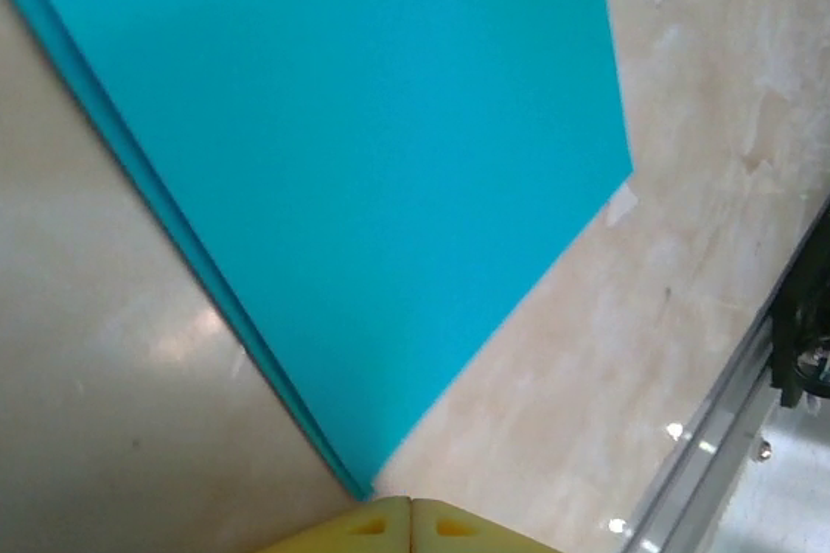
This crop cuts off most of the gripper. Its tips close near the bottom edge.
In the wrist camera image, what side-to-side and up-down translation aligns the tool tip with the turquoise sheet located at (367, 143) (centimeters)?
0.6 left and 5.8 up
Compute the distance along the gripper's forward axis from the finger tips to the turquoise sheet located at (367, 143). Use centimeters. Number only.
1.3
